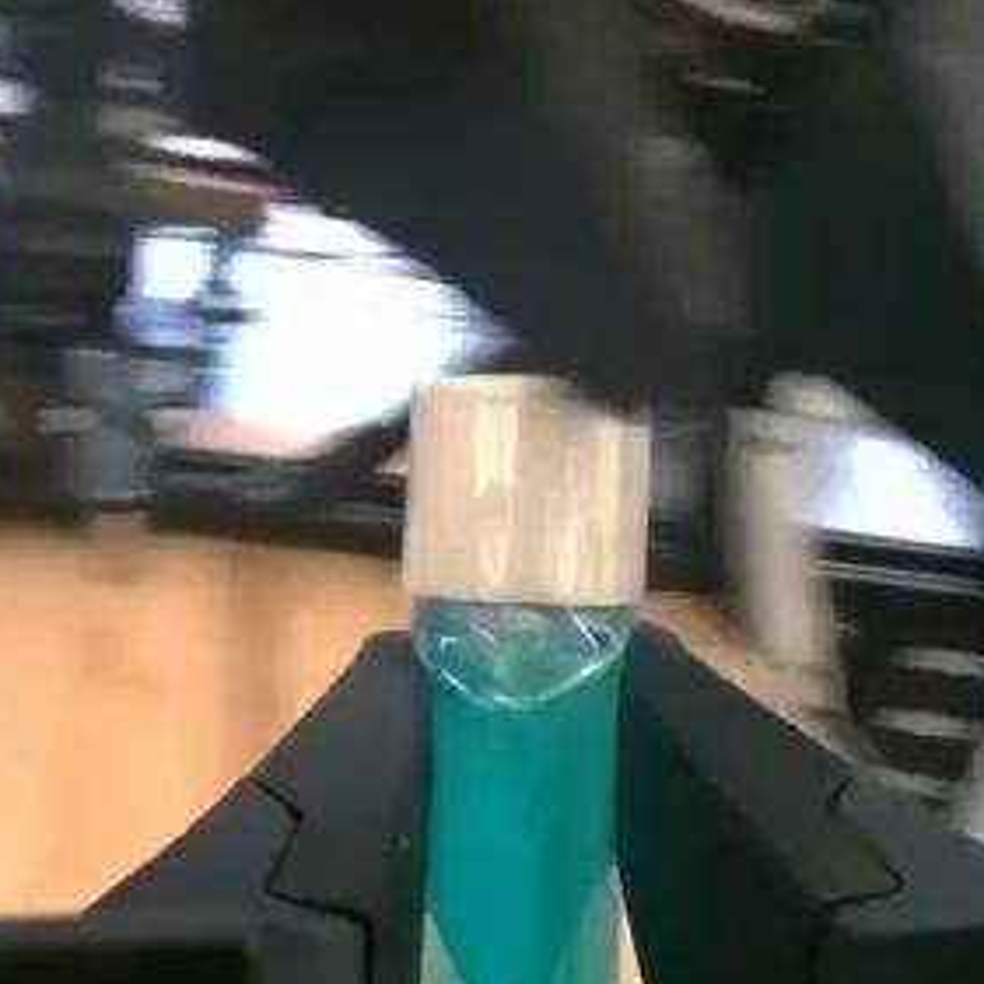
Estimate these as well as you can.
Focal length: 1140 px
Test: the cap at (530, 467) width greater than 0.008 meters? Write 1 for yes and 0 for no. 1
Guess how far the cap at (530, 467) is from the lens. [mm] 93 millimeters
